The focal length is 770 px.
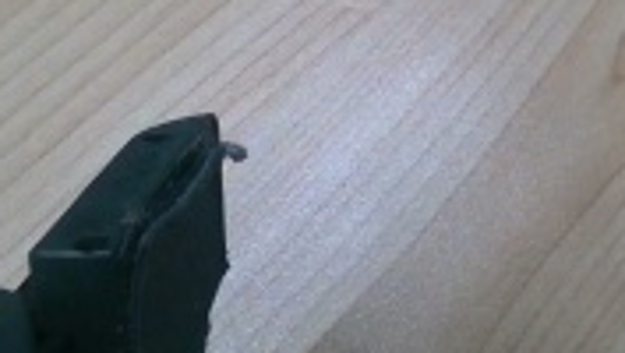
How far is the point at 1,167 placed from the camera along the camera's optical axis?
5.93 inches

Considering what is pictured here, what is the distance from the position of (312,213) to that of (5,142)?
0.063 m

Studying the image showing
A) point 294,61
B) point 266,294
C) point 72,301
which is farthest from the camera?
point 294,61

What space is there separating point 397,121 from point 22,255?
0.072 metres

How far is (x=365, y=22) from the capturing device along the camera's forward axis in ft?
0.517

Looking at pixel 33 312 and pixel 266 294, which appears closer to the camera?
pixel 33 312

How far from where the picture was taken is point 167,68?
0.158 meters

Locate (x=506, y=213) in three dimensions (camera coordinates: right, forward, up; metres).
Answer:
(0.034, 0.134, -0.006)

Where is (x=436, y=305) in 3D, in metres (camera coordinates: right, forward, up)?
(0.021, 0.128, -0.021)

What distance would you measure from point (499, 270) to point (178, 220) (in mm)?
67

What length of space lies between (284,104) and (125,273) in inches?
3.28

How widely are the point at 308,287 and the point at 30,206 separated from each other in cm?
5.5

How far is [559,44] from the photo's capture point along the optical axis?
0.149m

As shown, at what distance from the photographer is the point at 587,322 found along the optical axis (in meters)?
0.123

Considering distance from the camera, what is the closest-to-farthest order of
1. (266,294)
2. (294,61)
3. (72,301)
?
(72,301) → (266,294) → (294,61)

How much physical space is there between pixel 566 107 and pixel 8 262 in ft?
0.346

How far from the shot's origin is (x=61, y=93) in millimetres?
157

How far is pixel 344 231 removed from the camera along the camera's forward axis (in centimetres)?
13.6

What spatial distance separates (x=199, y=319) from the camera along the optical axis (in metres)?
0.090

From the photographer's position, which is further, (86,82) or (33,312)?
(86,82)

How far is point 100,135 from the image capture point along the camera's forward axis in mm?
152

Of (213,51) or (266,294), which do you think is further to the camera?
(213,51)

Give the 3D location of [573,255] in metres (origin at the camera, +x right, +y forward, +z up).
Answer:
(0.045, 0.128, -0.014)
